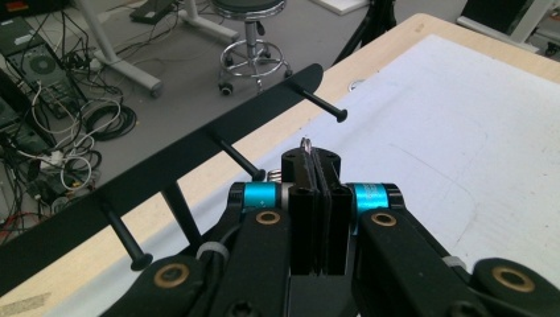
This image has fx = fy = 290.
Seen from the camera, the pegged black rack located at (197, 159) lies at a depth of 16.4 centimetres.
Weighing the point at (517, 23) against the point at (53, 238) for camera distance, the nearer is the point at (53, 238).
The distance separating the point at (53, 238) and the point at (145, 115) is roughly 138.6 centimetres.
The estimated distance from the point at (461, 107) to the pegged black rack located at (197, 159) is 45.6 centimetres.
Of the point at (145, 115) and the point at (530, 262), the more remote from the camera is the point at (145, 115).
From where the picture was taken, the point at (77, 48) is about 161.8 centimetres away.
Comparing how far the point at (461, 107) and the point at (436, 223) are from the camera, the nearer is the point at (436, 223).
